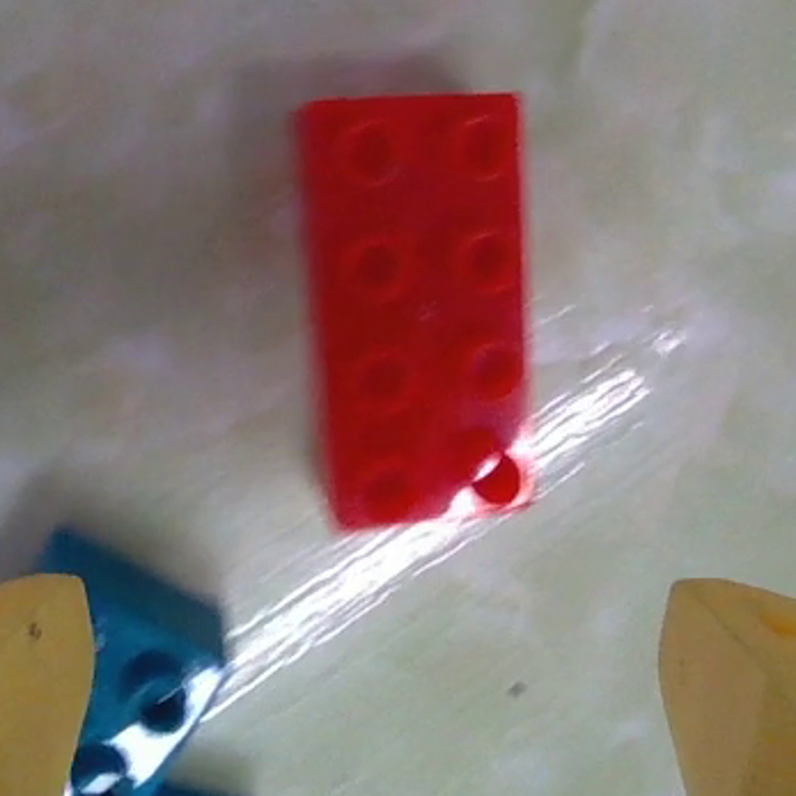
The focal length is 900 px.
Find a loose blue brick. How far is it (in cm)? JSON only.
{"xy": [125, 638], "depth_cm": 13.0}
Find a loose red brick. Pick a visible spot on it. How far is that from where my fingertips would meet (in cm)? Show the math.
Where the fingertips would meet: at (375, 565), depth: about 9.5 cm
Loose red brick: at (411, 308), depth: about 13.1 cm
Forward = object depth - fingertip depth = 13.1 - 9.5 = 3.6 cm
Right of the fingertips: about 0.6 cm
Down from the fingertips: about -2.6 cm
Straight-line distance = sqrt(forward^2 + right^2 + down^2) = sqrt(3.6^2 + 0.6^2 + (-2.6)^2) = 4.5 cm
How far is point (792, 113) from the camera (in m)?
0.16
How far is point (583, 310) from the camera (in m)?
0.16
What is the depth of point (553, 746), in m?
0.17
